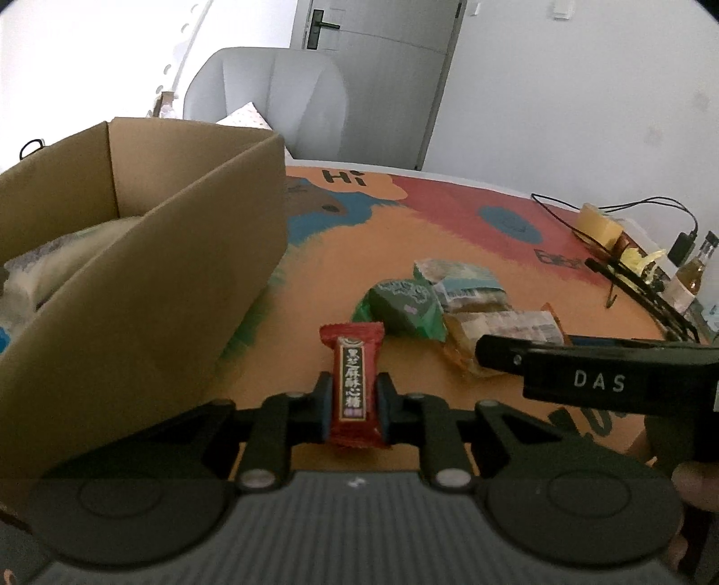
Could you tell me how far apart the surface at (636, 236) and the surface at (458, 473) really are? Roughly is fine. Reply in plain English. That's roughly 788 millimeters.
Tell me: the surface at (178, 78) or the surface at (227, 387), which is nearer the camera? Reply in plain English. That would be the surface at (227, 387).
Can you tell me whether the surface at (360, 418) or the surface at (538, 68) is closer to the camera? Reply in plain English. The nearer one is the surface at (360, 418).
